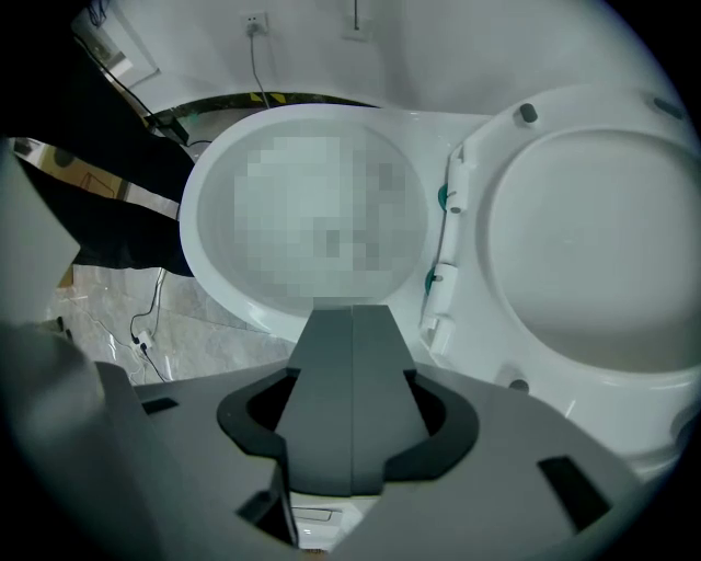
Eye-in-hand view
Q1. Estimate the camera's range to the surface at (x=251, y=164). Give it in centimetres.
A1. 24 cm

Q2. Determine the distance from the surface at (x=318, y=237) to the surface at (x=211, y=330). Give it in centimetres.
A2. 66 cm

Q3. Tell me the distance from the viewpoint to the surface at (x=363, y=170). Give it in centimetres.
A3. 29 cm

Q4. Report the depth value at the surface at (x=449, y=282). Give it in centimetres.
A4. 20 cm

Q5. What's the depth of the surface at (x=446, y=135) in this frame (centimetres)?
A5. 21 cm

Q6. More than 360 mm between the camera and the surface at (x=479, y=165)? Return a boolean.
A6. False

